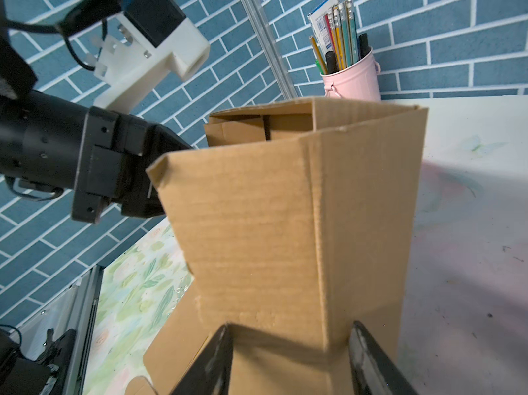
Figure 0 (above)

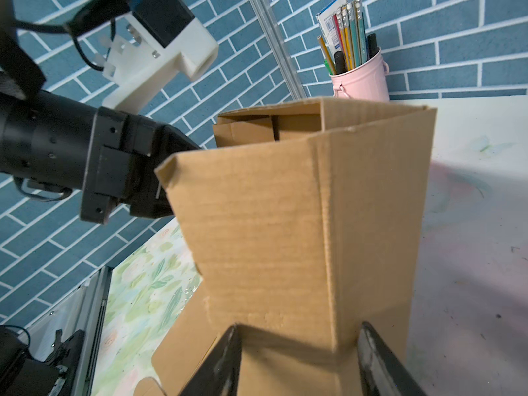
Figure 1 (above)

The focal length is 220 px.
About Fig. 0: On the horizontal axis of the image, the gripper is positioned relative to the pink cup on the left.
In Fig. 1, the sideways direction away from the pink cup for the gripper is left.
